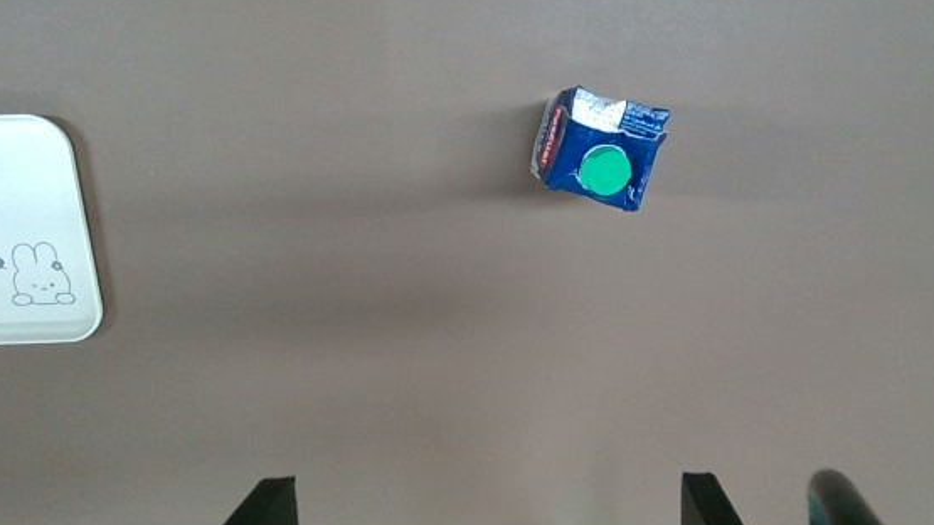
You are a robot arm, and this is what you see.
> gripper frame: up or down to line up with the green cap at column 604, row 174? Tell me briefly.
It's up.
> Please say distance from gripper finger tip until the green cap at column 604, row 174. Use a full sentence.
Right now, the green cap at column 604, row 174 is 0.289 meters from the gripper tips.
